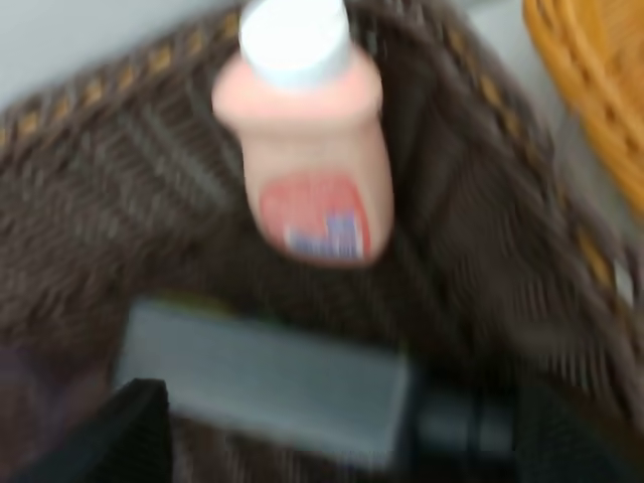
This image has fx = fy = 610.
What's the range from the camera to the point at (464, 322)? Answer in inches. 10.5 inches
So how far away from us is the point at (201, 446) in this picture? Answer in inches. 10.8 inches
From this vantage point, how far off is the point at (483, 362)? Answer in inches. 10.2 inches
Please determine how far apart the point at (404, 249) and the point at (201, 446) are. Answer in inches. 5.0 inches
How far away does the point at (425, 317) sit from the point where this was shot? Answer in inches. 10.6 inches
Tell me the distance from the viewpoint to the point at (404, 249). Answer in inches. 10.9 inches
